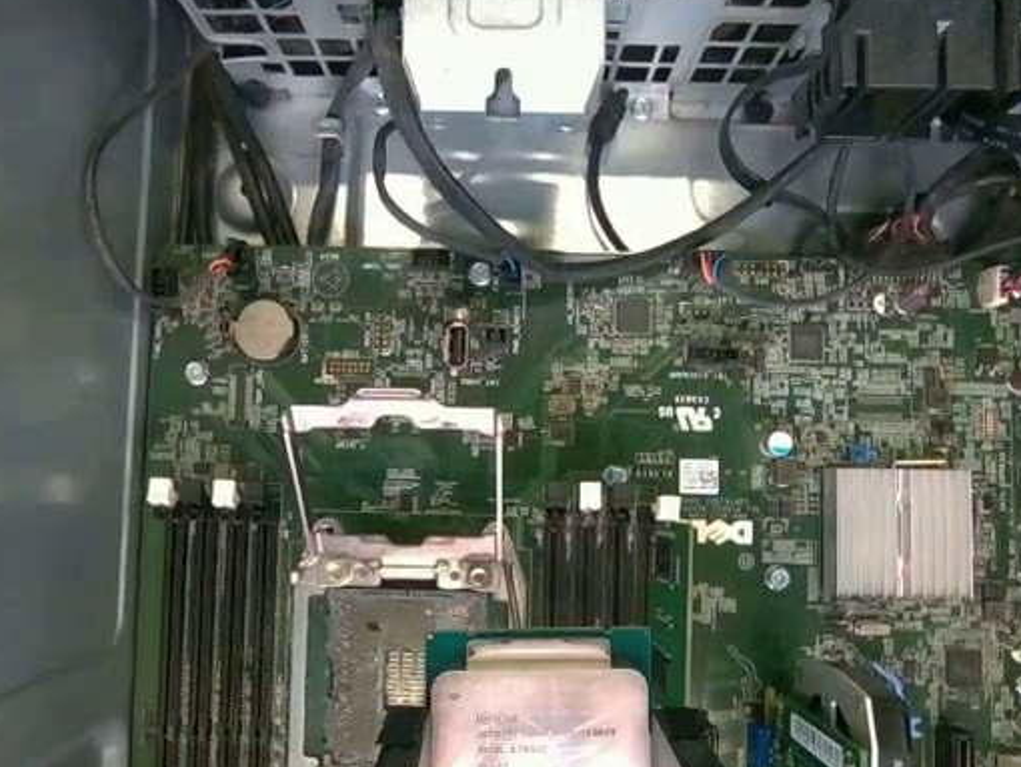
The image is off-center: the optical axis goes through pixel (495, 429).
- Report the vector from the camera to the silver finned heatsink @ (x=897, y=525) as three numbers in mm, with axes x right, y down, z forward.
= 127, 30, 249
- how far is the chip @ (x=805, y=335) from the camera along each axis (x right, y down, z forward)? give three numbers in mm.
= 103, -31, 264
